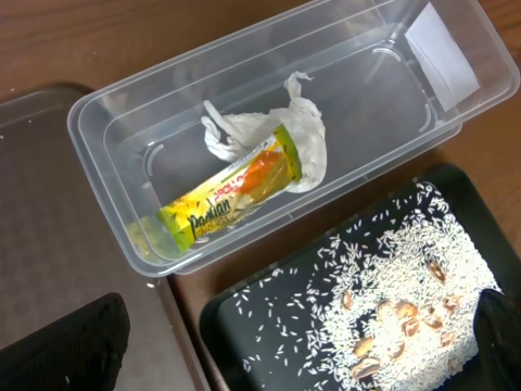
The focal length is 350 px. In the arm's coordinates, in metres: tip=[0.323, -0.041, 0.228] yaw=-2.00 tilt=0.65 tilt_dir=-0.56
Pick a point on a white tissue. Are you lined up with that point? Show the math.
White tissue: pixel (248, 126)
Spot straight below the gripper: (271, 286)
Gap right in the image ≈ -0.025 m
Gap up in the image ≈ 0.140 m
Image right, in the arm's axes = (cos(yaw), sin(yaw)) = (cos(-2.00), sin(-2.00)) = (-0.416, -0.909)
Image up, in the arm's axes = (-sin(yaw), cos(yaw)) = (0.909, -0.416)
Move = gap right * image right + gap up * image up = -0.025 * (-0.416, -0.909) + 0.140 * (0.909, -0.416) = (0.138, -0.036) m
Goal = tip + move = (0.323, -0.041) + (0.138, -0.036) = (0.461, -0.077) m
Distance to move = sqrt(0.138^2 + (-0.036)^2) = 0.143 m
Lined up (within 0.02 m)? 0.143 >= 0.02, so no
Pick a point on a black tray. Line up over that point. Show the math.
Black tray: pixel (226, 331)
Spot straight below the gripper: (271, 286)
Gap right in the image ≈ -0.040 m
Gap up in the image ≈ -0.040 m
Image right, in the arm's axes = (cos(yaw), sin(yaw)) = (cos(-2.00), sin(-2.00)) = (-0.416, -0.909)
Image up, in the arm's axes = (-sin(yaw), cos(yaw)) = (0.909, -0.416)
Move = gap right * image right + gap up * image up = -0.040 * (-0.416, -0.909) + (-0.040) * (0.909, -0.416) = (-0.020, 0.053) m
Goal = tip + move = (0.323, -0.041) + (-0.020, 0.053) = (0.303, 0.012) m
Distance to move = sqrt((-0.020)^2 + 0.053^2) = 0.057 m
Lined up already (within 0.02 m)? 0.057 >= 0.02, so no
